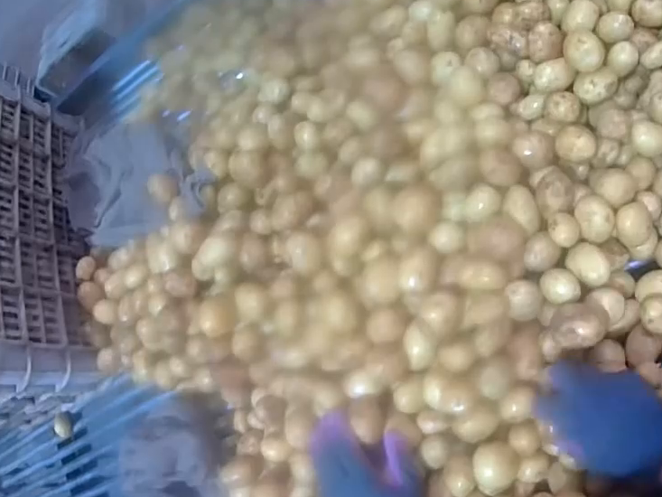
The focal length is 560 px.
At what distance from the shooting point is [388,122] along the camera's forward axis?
0.598 m

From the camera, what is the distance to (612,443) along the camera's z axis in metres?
0.397

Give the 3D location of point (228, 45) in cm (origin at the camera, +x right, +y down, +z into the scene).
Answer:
(-16.6, -30.1, 79.4)

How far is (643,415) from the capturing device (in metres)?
0.381

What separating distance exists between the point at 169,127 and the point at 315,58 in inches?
9.18

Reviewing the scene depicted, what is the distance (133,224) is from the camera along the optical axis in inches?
29.80

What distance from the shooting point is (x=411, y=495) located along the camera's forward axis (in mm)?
505

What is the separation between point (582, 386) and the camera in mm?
424

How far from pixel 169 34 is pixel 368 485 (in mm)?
753

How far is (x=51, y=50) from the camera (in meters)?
1.625

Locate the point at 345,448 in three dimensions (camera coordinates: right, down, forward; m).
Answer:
(0.009, 0.194, 0.521)

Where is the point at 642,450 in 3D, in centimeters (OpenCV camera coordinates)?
(24.6, 16.6, 37.6)

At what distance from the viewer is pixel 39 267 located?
2.470ft

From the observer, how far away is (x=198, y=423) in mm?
678
